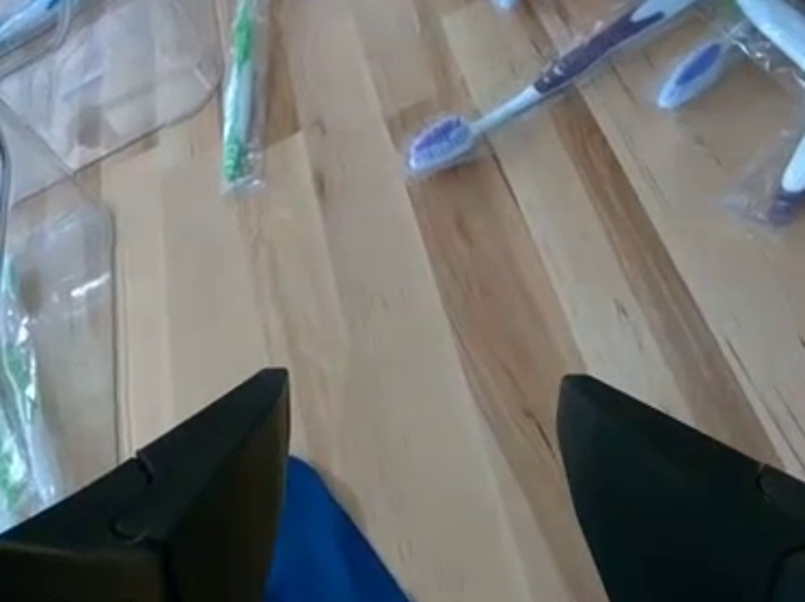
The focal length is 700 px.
Align with the lone green brush at (242, 61): left or right? Answer in a sentence.
=> In the photo, the lone green brush at (242, 61) is found to the left of the gripper.
How much must you move, and which ways, to put your fingers on the blue cloth at (344, 592)? I need it in m. Roughly is fine. Answer in a sentence.
=> The arm brings its fingertips to the blue cloth at (344, 592) by translating the gripper 0.02 metres to the left, 0.13 metres down and 0.10 metres forward.
By how much should the gripper move forward to bring its tips level with the lone green brush at (242, 61)? I need it in m. Roughly is fine. Answer in a sentence.
=> To be level with the lone green brush at (242, 61), the gripper must still advance 0.33 metres.
Vertically, in the tool's frame, how far is it from the tool tip's line to the lone green brush at (242, 61)? I need it in m. Roughly is fine. Answer in a sentence.
=> The vertical component of the lone green brush at (242, 61)'s offset from the gripper axis, in the wrist image, is 0.04 metres up.
